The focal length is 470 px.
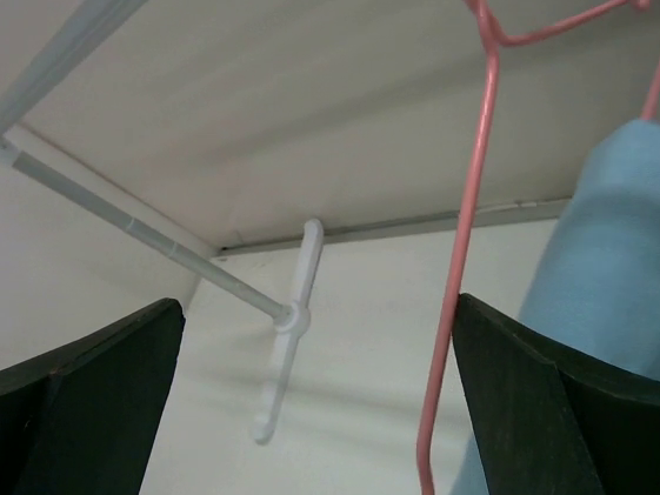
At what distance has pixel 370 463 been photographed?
0.552 m

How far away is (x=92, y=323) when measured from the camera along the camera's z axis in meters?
0.870

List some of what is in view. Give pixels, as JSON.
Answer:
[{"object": "pink hanger", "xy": [472, 195]}]

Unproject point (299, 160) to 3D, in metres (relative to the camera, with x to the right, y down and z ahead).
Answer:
(-0.046, -0.130, 0.697)

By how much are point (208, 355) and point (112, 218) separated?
1.357ft

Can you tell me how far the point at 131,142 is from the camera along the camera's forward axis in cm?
78.5

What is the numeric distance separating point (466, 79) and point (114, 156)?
640mm

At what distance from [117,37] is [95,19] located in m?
0.323

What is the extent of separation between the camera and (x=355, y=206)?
76.4 centimetres

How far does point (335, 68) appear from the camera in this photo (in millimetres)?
525

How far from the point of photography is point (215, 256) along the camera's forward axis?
106.0 cm

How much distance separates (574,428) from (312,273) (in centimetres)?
72.0

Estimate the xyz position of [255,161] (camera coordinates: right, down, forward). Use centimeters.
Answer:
(-11.7, -13.5, 73.2)

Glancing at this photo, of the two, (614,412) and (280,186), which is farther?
(280,186)

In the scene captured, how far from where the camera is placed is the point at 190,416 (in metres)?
0.806

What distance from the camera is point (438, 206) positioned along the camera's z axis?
0.699 meters

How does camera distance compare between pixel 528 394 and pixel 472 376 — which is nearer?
pixel 528 394

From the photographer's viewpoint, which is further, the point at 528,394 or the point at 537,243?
the point at 537,243
